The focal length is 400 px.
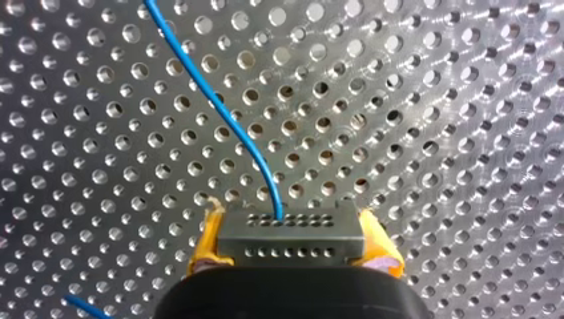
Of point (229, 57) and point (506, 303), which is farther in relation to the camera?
point (506, 303)

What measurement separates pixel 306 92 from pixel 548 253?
0.609 ft

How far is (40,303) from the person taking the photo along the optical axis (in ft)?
0.950

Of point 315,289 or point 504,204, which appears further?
point 504,204

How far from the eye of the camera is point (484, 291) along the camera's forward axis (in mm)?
268

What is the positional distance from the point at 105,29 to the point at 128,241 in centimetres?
13.2

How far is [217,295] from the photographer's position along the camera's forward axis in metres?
0.079

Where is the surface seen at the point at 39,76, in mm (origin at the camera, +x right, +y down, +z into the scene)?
(-140, -54, 230)

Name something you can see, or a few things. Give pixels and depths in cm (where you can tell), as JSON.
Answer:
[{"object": "blue cable", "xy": [218, 110]}, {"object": "connector", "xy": [290, 235], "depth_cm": 11.1}]

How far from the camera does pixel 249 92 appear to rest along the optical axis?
23.1 centimetres

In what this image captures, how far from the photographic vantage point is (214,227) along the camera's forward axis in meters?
0.123

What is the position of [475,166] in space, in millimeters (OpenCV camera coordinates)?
(113, -2, 237)

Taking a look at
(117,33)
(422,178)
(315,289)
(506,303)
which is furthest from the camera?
(506,303)

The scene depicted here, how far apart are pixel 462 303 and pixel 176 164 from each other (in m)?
0.210

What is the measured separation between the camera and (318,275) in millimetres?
83

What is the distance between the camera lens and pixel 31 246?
270 millimetres

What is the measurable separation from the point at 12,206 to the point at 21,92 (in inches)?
3.05

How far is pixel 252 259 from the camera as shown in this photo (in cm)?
11.3
